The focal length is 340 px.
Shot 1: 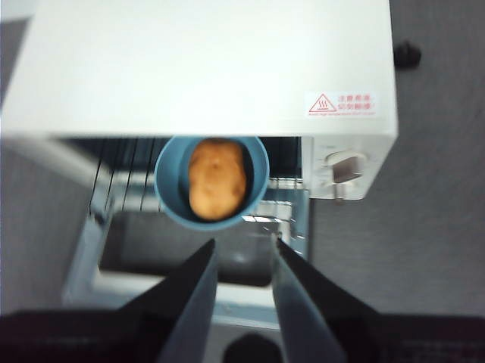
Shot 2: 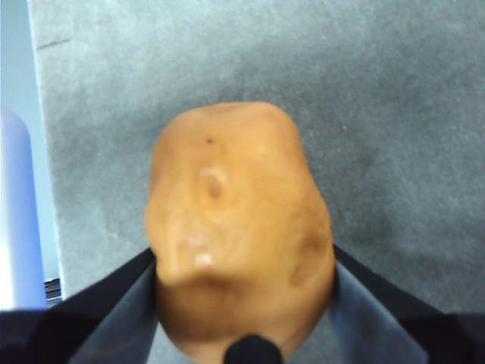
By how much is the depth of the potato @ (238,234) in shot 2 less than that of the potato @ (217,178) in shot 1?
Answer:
25.3 cm
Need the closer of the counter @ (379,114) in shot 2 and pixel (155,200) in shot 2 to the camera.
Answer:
Pixel (155,200) in shot 2
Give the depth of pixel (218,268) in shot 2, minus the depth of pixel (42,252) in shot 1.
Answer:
-40.6 cm
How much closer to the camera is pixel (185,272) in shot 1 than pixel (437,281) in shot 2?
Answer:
3.8 cm
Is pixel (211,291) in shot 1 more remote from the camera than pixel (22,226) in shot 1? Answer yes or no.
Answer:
No
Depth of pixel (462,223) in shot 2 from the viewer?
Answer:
Approx. 13.9 cm
